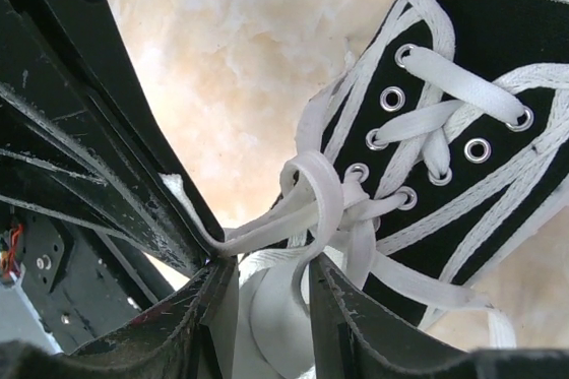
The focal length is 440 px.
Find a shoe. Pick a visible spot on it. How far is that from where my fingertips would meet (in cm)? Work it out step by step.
Where the fingertips would meet: at (269, 259), depth: about 14.9 cm
Shoe: at (510, 79), depth: about 14.0 cm
Forward = object depth - fingertip depth = 14.0 - 14.9 = -0.9 cm
Right of the fingertips: about 7.7 cm
Down from the fingertips: about -5.9 cm
Distance = sqrt(forward^2 + right^2 + down^2) = sqrt((-0.9)^2 + 7.7^2 + (-5.9)^2) = 9.7 cm
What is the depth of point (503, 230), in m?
0.15
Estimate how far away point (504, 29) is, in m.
0.14
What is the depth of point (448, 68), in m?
0.14
